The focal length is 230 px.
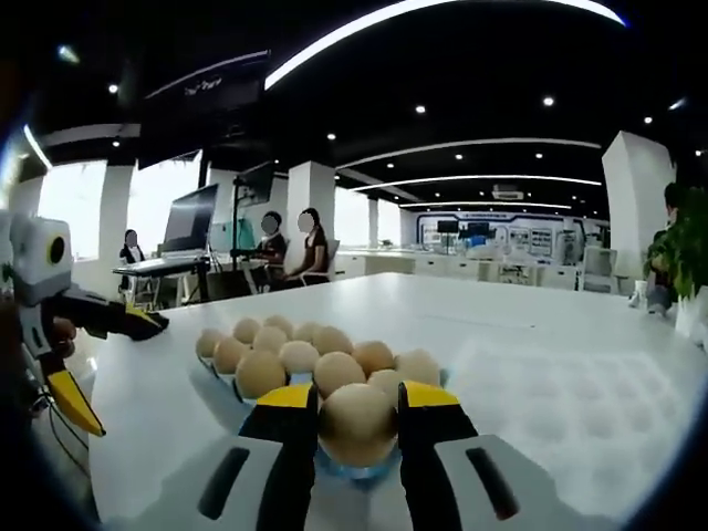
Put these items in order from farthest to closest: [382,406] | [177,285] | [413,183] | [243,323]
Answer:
[413,183] → [177,285] → [243,323] → [382,406]

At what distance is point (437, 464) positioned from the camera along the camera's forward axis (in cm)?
4.5

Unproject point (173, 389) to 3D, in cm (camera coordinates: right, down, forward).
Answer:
(-19.9, 12.4, 16.9)

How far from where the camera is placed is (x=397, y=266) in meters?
3.25

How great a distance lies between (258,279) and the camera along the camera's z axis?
2278mm

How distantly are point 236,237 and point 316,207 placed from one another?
3.18m

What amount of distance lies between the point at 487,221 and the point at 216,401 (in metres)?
7.00

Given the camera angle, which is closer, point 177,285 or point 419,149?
point 177,285

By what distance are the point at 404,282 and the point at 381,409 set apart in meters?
0.84

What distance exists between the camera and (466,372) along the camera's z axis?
191mm

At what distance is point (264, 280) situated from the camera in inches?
93.22

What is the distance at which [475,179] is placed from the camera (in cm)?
516.0

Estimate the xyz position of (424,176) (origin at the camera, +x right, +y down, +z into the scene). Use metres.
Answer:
(1.682, -2.497, 5.417)

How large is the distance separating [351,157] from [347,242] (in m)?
2.27

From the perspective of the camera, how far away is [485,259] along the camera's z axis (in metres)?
2.62

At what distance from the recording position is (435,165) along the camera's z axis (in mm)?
4714

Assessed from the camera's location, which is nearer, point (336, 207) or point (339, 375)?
point (339, 375)
